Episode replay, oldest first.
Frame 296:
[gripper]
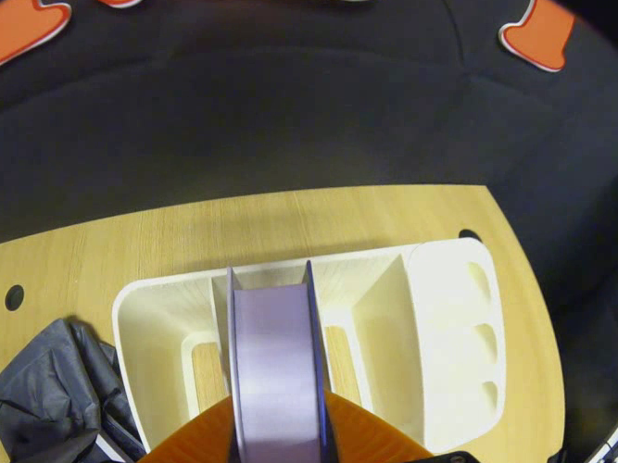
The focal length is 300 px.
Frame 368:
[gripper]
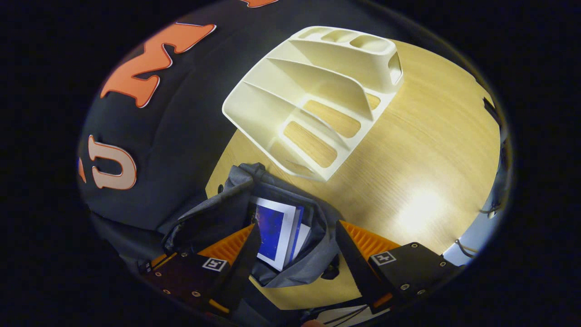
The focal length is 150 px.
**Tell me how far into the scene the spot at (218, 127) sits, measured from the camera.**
about 519 millimeters

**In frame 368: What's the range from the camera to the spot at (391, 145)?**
about 246 millimeters

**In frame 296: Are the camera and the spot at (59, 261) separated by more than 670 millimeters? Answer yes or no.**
no

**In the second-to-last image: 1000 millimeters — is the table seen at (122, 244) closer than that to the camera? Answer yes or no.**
yes

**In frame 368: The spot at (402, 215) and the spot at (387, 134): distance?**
about 191 millimeters

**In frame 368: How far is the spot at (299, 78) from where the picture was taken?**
about 275 millimeters

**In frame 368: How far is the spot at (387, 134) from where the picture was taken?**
about 252 millimeters

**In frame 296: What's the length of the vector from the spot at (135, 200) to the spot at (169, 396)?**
about 342 millimeters

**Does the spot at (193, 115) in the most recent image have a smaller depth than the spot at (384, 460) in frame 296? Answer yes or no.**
no

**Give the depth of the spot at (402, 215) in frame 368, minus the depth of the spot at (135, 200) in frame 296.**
-214 millimeters

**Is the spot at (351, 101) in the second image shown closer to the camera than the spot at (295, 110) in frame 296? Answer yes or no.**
yes

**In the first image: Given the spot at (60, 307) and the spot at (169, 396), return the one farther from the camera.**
the spot at (60, 307)

